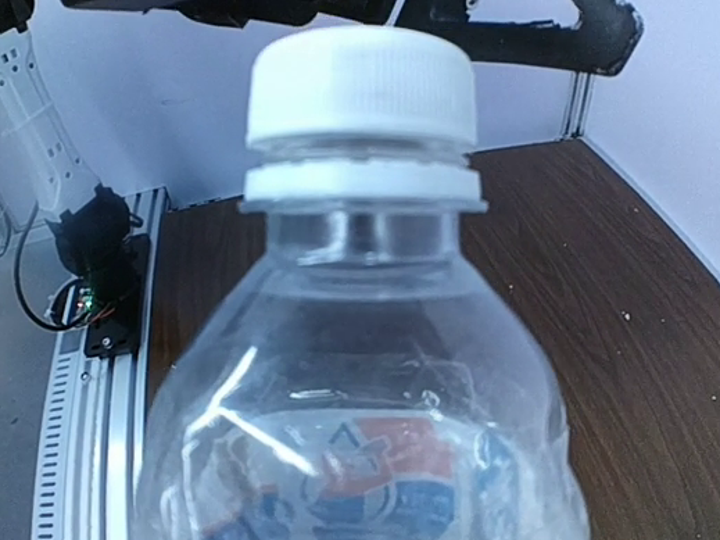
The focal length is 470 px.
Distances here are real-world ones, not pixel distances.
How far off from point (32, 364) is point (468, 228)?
567 mm

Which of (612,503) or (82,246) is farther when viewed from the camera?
(82,246)

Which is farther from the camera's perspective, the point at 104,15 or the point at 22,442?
the point at 104,15

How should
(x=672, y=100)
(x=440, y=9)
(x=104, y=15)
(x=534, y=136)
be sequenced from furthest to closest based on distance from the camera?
(x=534, y=136), (x=672, y=100), (x=104, y=15), (x=440, y=9)

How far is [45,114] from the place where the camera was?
358 mm

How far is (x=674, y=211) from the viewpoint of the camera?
58.6 cm

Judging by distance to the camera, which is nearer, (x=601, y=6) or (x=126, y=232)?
(x=601, y=6)

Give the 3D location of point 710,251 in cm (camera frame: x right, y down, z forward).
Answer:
(48.4, -2.5, 52.5)

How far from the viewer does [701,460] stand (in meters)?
0.34

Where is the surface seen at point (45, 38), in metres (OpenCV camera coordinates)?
(-0.420, -0.309, 0.478)

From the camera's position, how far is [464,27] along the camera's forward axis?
0.12 meters

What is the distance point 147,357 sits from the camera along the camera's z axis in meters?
0.47

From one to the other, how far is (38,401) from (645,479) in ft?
2.04

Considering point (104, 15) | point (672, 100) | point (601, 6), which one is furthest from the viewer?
point (672, 100)

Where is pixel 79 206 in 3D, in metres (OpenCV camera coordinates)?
(-0.280, -0.064, 0.412)

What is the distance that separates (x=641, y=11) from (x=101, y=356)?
2.804ft

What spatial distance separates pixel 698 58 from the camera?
0.47 meters

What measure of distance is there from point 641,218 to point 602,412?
0.33 meters

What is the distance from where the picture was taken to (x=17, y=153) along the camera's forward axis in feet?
1.17

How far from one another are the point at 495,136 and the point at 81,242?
0.65 meters

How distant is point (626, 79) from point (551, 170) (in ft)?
0.66

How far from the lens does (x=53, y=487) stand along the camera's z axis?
0.36 m

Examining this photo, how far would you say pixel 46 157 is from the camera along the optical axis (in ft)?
1.21
